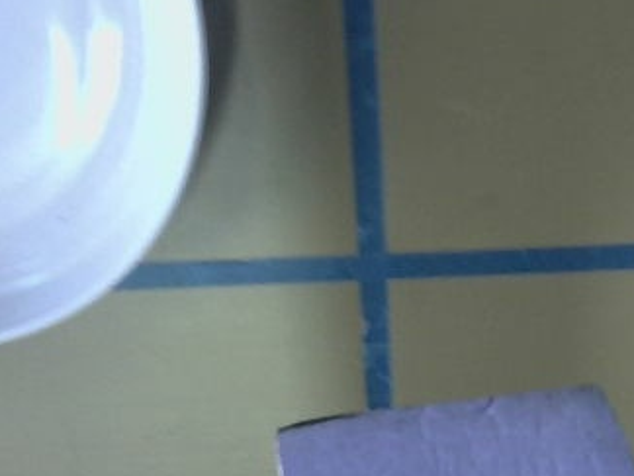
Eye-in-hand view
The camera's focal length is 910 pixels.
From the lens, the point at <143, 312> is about 34.1 cm away.
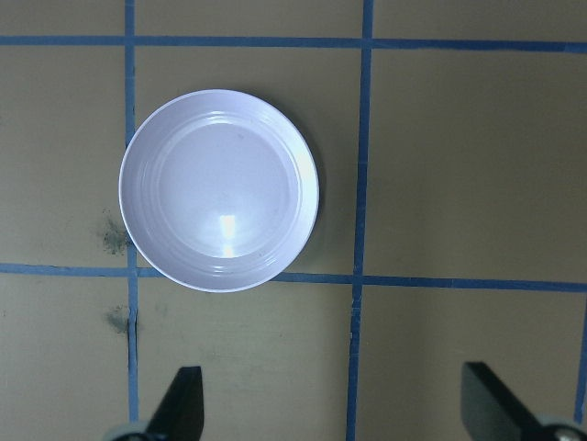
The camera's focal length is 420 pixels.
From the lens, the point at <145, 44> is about 43.3 cm away.
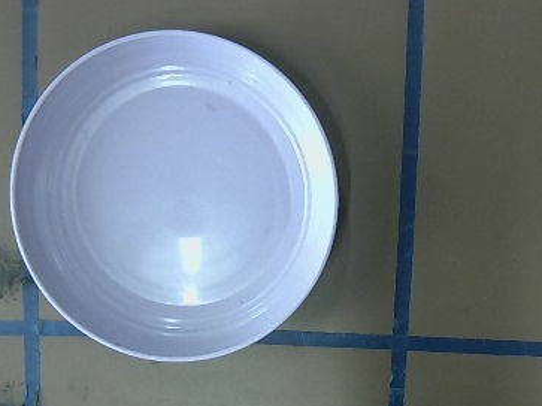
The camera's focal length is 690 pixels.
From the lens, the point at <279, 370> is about 44.6 cm away.
